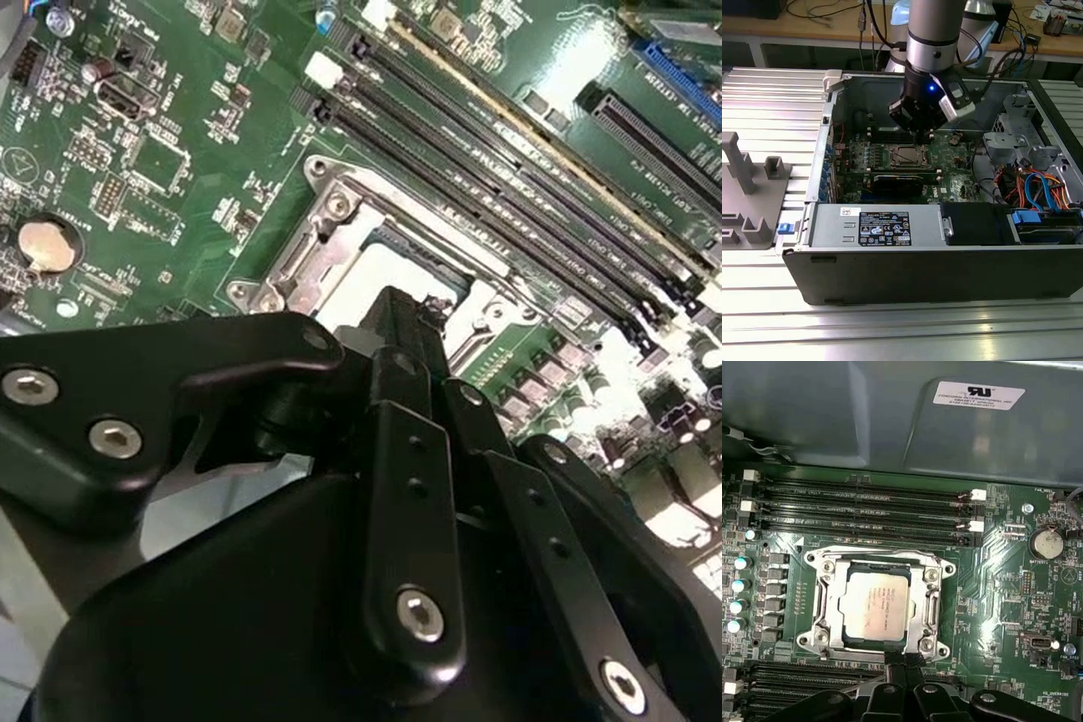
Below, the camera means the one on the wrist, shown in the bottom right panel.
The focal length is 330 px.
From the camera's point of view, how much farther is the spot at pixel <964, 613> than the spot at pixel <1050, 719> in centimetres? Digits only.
13.0

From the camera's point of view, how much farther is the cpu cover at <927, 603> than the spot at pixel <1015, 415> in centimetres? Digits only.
8.4

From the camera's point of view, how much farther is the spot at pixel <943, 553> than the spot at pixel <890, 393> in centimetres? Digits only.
10.5

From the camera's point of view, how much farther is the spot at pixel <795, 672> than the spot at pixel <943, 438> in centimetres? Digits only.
4.8

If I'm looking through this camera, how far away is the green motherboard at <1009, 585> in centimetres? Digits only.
23.1

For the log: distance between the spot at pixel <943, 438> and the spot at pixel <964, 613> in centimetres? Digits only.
12.0

